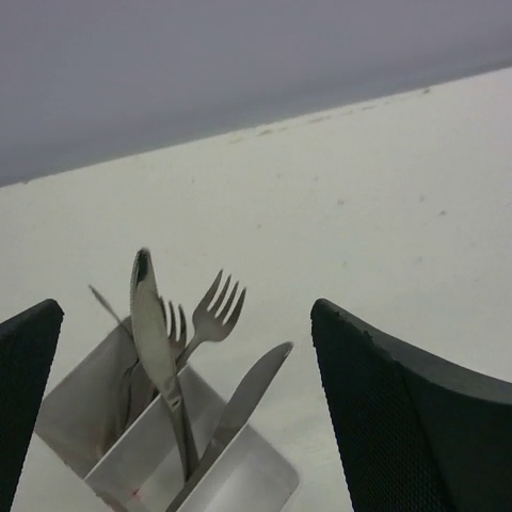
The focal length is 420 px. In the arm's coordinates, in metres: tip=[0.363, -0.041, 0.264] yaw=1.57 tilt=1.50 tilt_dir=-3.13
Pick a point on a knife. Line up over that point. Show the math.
Knife: at (148, 325)
Spot straight below the gripper: (216, 438)
Offset right in the image ≈ -0.031 m
Offset up in the image ≈ 0.044 m
Image right, in the arm's axes = (cos(yaw), sin(yaw)) = (cos(1.57), sin(1.57)) = (0.001, 1.000)
Image up, in the arm's axes = (-sin(yaw), cos(yaw)) = (-1.000, 0.001)
Move = offset right × image right + offset up × image up = -0.031 × (0.001, 1.000) + 0.044 × (-1.000, 0.001) = (-0.044, -0.031) m
Goal = tip + move = (0.363, -0.041) + (-0.044, -0.031) = (0.319, -0.072) m
Distance to move = √((-0.044)² + (-0.031)²) = 0.054 m
Lined up already (within 0.02 m)? 0.054 ≥ 0.02, so no
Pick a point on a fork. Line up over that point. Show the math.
Fork: at (212, 325)
Spot straight below the gripper: (216, 438)
Offset right in the image ≈ 0.003 m
Offset up in the image ≈ 0.054 m
Image right, in the arm's axes = (cos(yaw), sin(yaw)) = (cos(1.57), sin(1.57)) = (0.001, 1.000)
Image up, in the arm's axes = (-sin(yaw), cos(yaw)) = (-1.000, 0.001)
Move = offset right × image right + offset up × image up = 0.003 × (0.001, 1.000) + 0.054 × (-1.000, 0.001) = (-0.054, 0.003) m
Goal = tip + move = (0.363, -0.041) + (-0.054, 0.003) = (0.309, -0.038) m
Distance to move = √((-0.054)² + 0.003²) = 0.054 m
Lined up already (within 0.02 m)? 0.054 ≥ 0.02, so no
